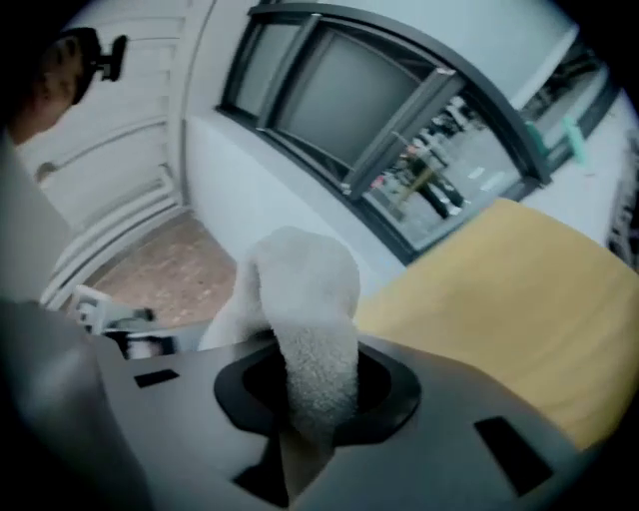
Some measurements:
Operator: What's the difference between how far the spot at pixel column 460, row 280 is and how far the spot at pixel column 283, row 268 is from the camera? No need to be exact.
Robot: 5 inches.
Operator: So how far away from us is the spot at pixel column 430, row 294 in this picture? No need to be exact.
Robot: 10 inches.
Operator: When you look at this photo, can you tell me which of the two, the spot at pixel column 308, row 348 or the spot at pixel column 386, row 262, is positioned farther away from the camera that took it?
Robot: The spot at pixel column 386, row 262.
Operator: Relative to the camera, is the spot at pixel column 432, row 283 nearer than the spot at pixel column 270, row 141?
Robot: Yes.
